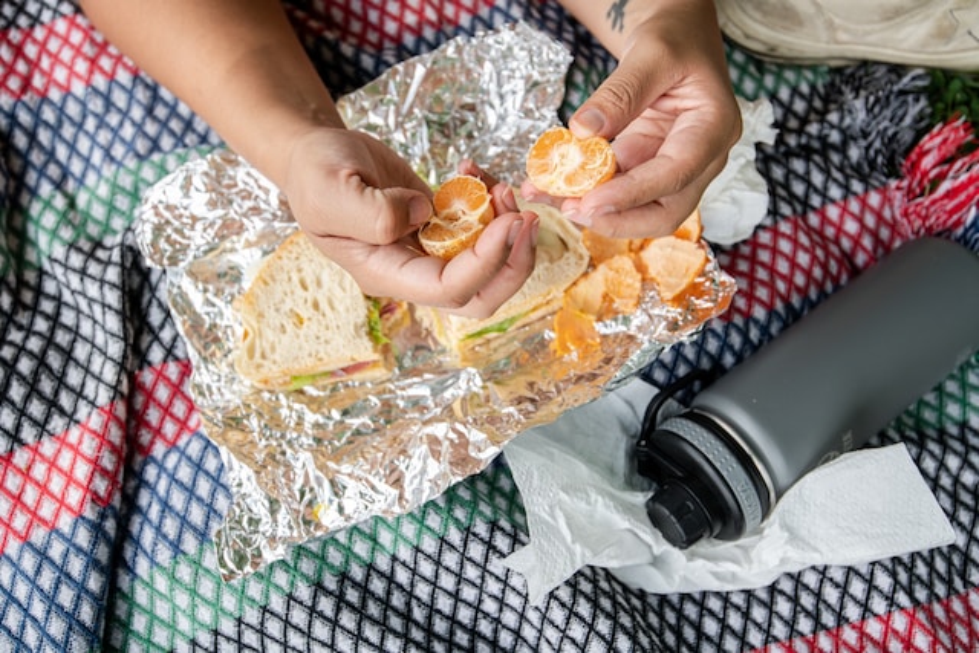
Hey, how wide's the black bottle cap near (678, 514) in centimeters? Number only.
4.0
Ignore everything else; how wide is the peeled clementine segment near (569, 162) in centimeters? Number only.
4.8
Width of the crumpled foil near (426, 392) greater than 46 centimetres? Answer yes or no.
No
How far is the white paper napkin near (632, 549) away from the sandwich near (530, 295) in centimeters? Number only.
17.5
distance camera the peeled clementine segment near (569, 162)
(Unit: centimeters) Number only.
69.8
